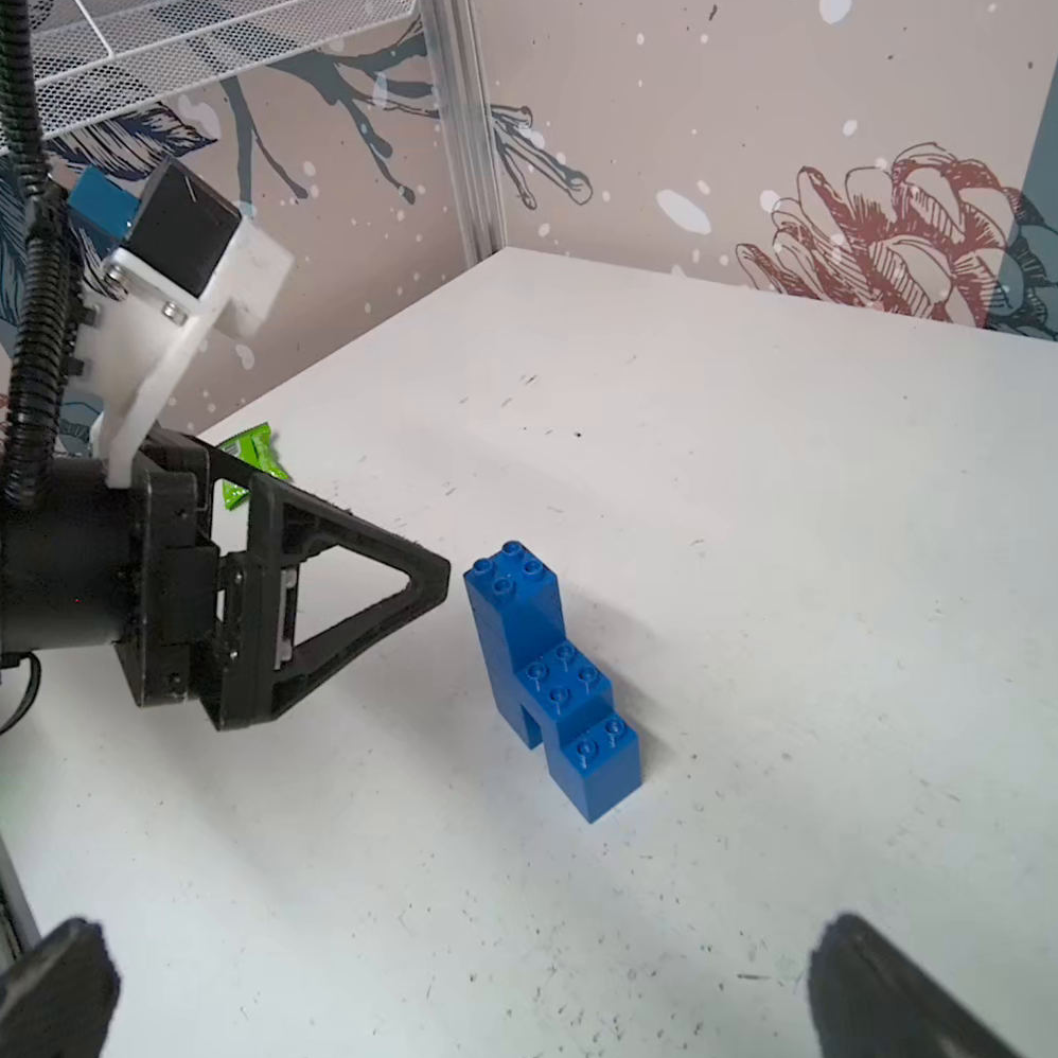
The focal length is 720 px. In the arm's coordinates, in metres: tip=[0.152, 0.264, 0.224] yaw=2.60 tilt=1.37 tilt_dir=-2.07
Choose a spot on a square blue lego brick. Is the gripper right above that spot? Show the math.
Square blue lego brick: at (597, 772)
Where the gripper would land: below the picture
Error right in the picture ≈ 0.022 m
Error up in the picture ≈ 0.146 m
Picture right, in the arm's axes = (cos(yaw), sin(yaw)) = (cos(2.60), sin(2.60)) = (-0.857, 0.516)
Picture up, in the arm's axes = (-sin(yaw), cos(yaw)) = (-0.516, -0.857)
Move = error right * picture right + error up * picture up = 0.022 * (-0.857, 0.516) + 0.146 * (-0.516, -0.857) = (-0.094, -0.114) m
New position = tip + move = (0.152, 0.264) + (-0.094, -0.114) = (0.058, 0.150) m
Distance to move = sqrt((-0.094)^2 + (-0.114)^2) = 0.148 m
Lined up (within 0.02 m)? 0.148 >= 0.02, so no
